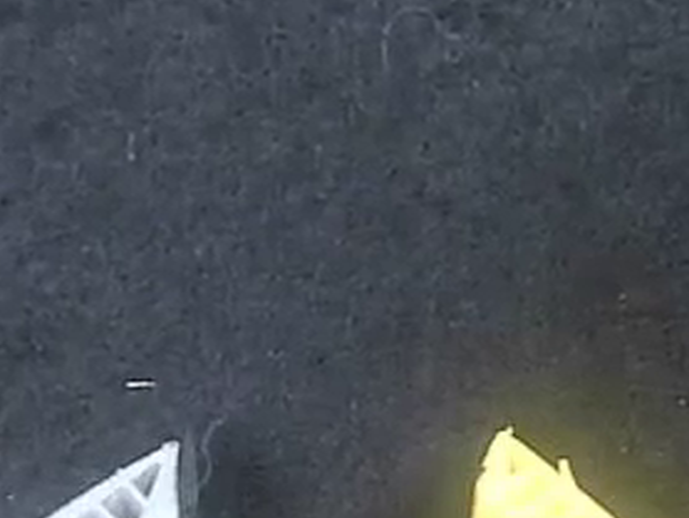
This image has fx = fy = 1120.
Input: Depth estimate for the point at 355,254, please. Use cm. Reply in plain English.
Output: Roughly 13.2 centimeters.
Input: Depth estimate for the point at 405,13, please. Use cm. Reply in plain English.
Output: Roughly 13.1 centimeters.
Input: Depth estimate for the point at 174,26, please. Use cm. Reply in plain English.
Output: Roughly 12.6 centimeters.
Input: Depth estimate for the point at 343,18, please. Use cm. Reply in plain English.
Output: Roughly 13.0 centimeters.
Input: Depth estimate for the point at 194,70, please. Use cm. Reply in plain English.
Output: Roughly 12.7 centimeters.
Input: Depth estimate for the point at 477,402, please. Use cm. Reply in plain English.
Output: Roughly 13.6 centimeters.
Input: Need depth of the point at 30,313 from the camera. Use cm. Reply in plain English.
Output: Around 12.4 centimeters.
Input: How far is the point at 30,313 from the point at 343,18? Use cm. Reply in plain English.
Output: That's roughly 4.8 centimeters.
